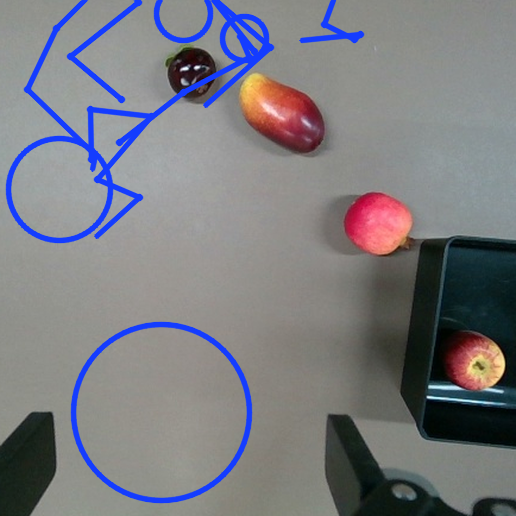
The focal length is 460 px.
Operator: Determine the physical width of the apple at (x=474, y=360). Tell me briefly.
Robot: Somewhere near 7.0cm.
